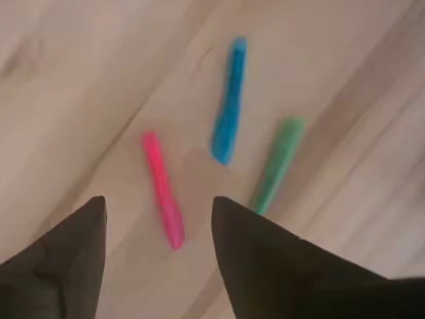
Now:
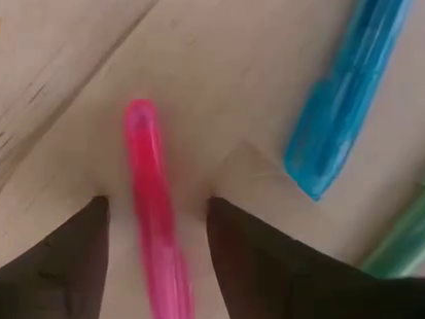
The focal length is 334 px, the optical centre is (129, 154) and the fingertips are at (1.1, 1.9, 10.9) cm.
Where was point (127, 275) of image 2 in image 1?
[152, 219]
